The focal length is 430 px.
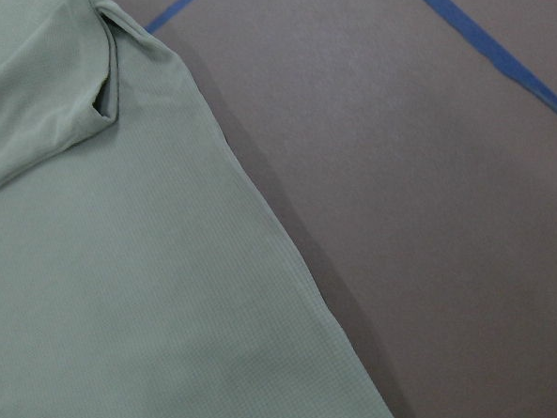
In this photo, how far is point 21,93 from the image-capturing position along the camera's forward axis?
0.342 meters

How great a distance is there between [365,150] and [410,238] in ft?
0.173

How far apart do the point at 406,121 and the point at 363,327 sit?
0.356 feet

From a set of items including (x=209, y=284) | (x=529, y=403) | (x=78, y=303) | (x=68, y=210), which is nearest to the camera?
(x=529, y=403)

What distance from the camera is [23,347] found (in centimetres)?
27.9

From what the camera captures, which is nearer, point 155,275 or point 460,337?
point 460,337

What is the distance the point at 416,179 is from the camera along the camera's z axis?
0.219 m

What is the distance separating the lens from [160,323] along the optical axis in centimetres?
24.6

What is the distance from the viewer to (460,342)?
192mm

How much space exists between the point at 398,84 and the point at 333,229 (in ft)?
0.288

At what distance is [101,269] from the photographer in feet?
0.893

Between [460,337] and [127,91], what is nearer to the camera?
[460,337]

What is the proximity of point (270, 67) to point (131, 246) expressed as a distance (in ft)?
0.461

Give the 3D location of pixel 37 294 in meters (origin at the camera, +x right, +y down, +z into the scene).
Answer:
(-0.158, 0.056, 0.286)

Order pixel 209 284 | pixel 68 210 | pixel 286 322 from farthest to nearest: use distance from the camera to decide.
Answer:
pixel 68 210
pixel 209 284
pixel 286 322

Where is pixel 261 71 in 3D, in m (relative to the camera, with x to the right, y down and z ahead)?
(-0.011, -0.086, 0.271)

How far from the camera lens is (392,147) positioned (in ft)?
0.747

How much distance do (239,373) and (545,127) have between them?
0.191m

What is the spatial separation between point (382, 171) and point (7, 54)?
13.29 inches

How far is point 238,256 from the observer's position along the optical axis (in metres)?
0.238

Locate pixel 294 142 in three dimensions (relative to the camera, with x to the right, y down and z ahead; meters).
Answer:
(0.009, -0.038, 0.249)

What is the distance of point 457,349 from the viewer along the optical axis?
192 mm

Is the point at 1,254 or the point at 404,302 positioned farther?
the point at 1,254
